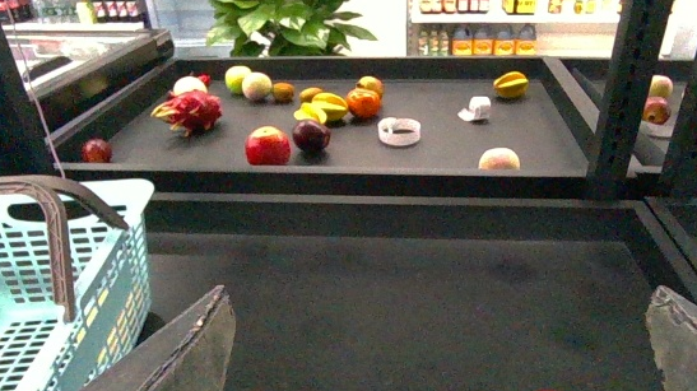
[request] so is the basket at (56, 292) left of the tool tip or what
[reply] yes
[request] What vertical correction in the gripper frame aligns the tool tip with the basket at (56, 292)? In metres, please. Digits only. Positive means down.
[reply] 0.227
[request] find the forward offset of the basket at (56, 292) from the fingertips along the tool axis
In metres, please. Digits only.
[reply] 0.251
